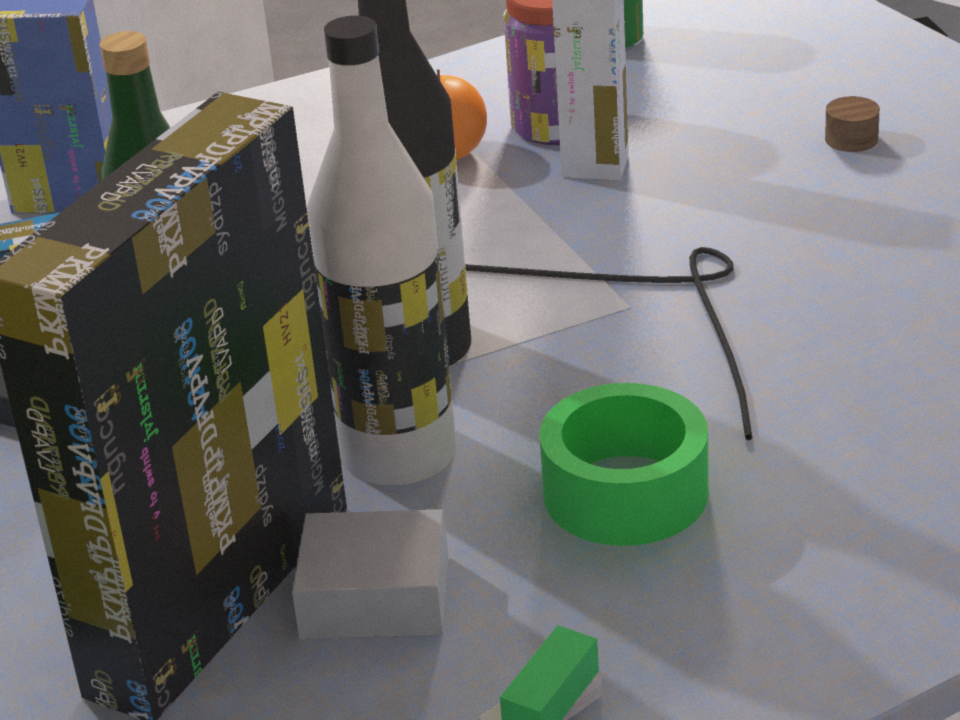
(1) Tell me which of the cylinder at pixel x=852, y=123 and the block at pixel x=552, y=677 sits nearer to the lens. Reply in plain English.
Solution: Comparing the cylinder at pixel x=852, y=123 and the block at pixel x=552, y=677, the smaller distance from the camera belongs to the block.
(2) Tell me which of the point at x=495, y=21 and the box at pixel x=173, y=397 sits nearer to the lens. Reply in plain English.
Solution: Comparing the point at x=495, y=21 and the box at pixel x=173, y=397, the smaller distance from the camera belongs to the box at pixel x=173, y=397.
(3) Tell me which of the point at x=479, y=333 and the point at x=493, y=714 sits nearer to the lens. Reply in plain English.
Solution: Comparing the point at x=479, y=333 and the point at x=493, y=714, the smaller distance from the camera belongs to the point at x=493, y=714.
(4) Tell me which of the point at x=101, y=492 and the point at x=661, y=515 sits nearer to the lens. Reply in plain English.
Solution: Comparing the point at x=101, y=492 and the point at x=661, y=515, the smaller distance from the camera belongs to the point at x=101, y=492.
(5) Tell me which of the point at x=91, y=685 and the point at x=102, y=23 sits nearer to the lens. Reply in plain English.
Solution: Comparing the point at x=91, y=685 and the point at x=102, y=23, the smaller distance from the camera belongs to the point at x=91, y=685.
